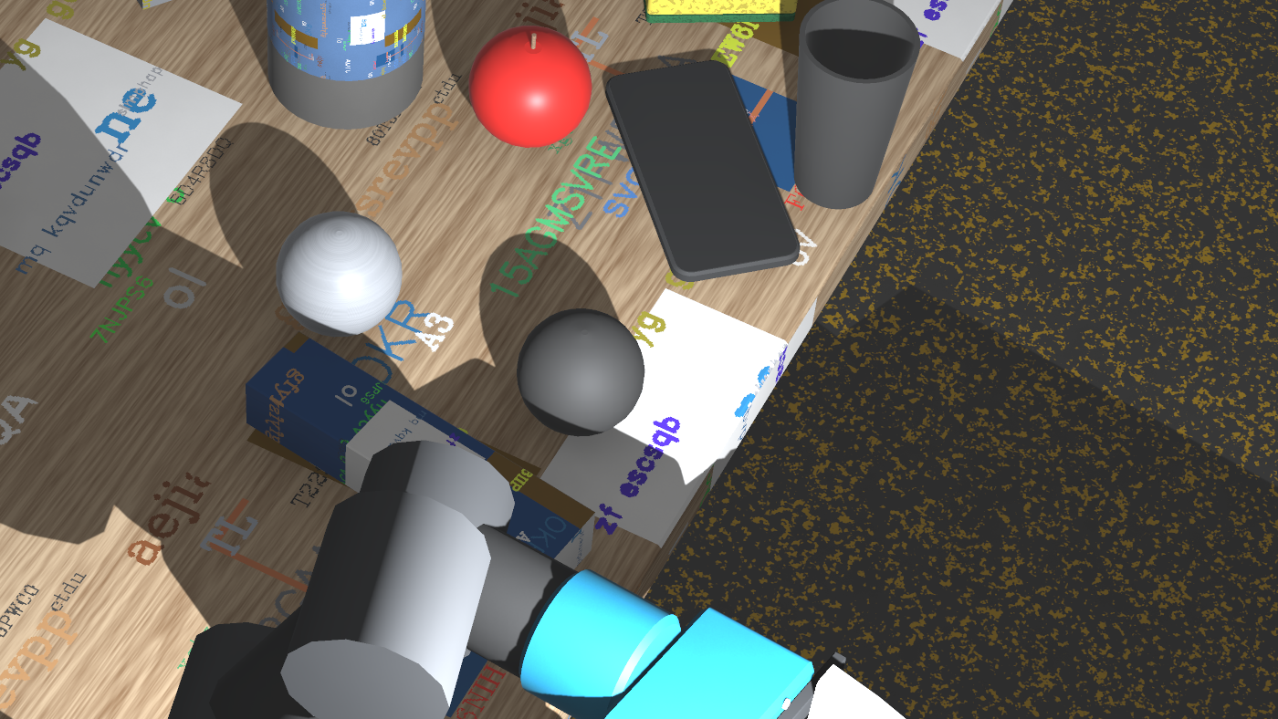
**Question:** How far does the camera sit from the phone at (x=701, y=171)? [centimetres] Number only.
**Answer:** 191

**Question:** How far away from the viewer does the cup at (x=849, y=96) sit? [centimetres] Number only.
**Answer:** 182

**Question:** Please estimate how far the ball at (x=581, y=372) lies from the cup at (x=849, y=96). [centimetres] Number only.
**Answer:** 22

